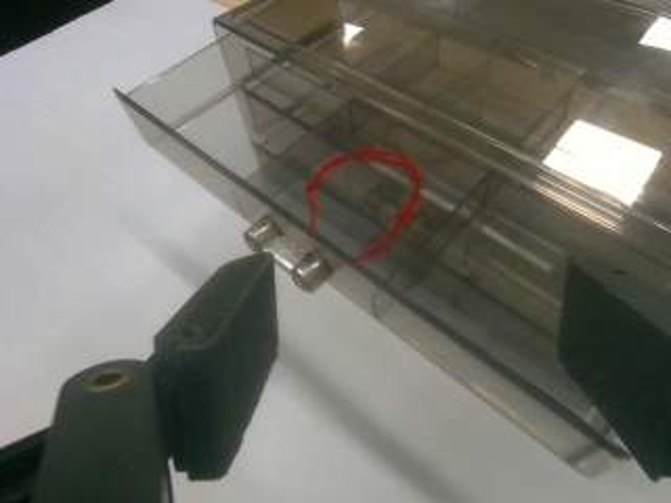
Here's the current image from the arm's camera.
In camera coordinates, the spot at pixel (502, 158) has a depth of 155 millimeters.
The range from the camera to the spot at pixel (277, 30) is 225 millimeters.
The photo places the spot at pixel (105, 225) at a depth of 299 millimeters.
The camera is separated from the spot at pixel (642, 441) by 69 millimeters.
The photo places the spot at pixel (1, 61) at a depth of 423 millimeters.
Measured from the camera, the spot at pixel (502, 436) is 199 millimeters away.
